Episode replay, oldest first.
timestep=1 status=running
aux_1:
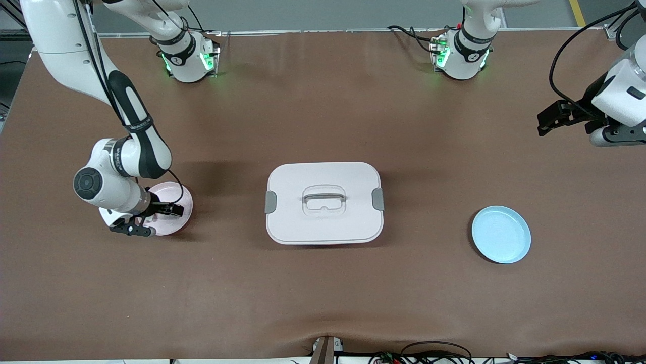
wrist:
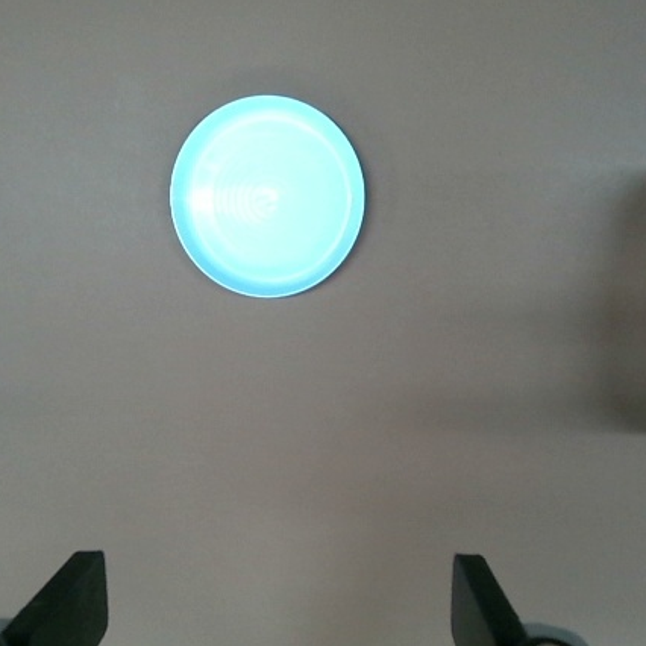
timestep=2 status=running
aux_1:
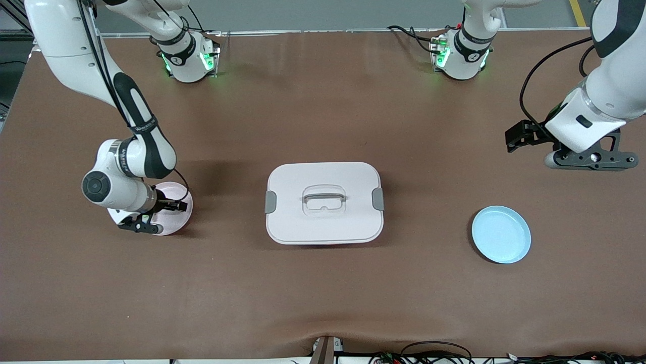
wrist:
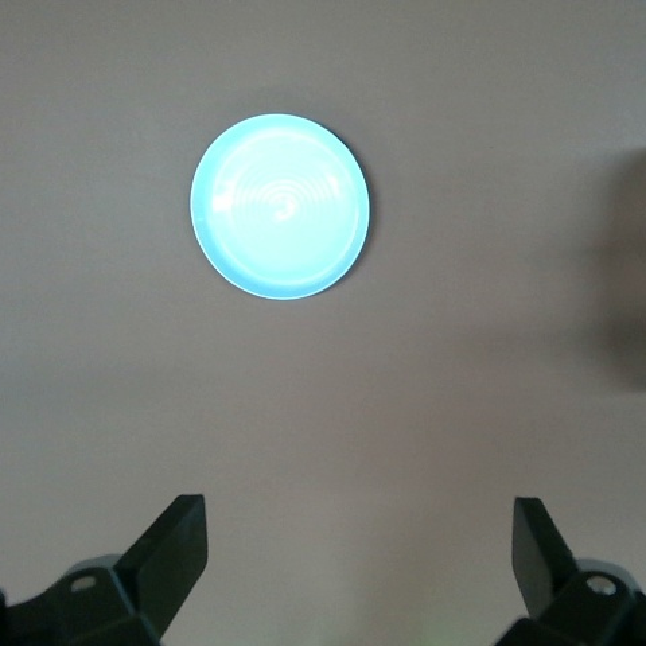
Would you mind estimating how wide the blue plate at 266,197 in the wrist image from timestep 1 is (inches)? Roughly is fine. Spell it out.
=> seven inches
